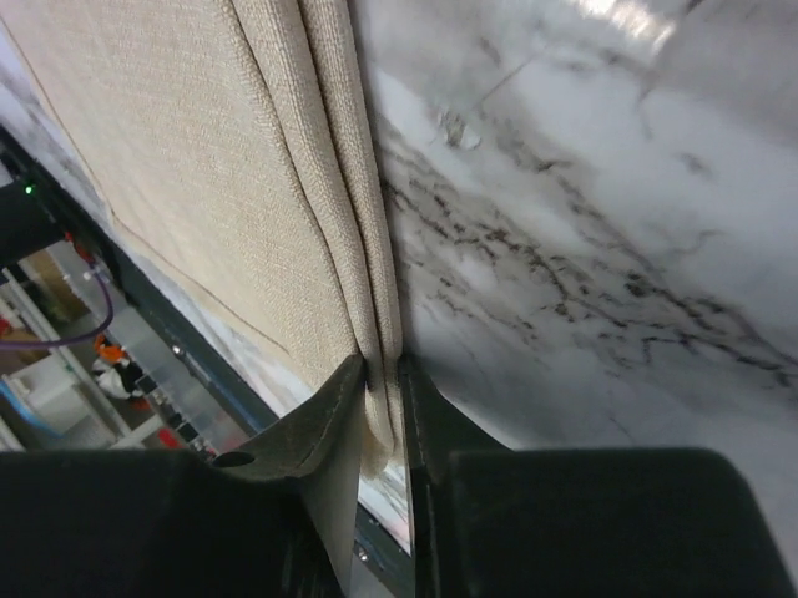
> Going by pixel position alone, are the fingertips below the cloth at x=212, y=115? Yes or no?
Yes.
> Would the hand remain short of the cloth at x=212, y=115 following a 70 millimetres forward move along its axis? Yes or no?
no
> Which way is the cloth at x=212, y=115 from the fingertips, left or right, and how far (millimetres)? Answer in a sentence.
Laterally, the cloth at x=212, y=115 lies away from the gripper tips by 48 millimetres to the left.
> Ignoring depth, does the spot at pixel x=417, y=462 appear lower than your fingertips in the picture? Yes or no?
Yes.
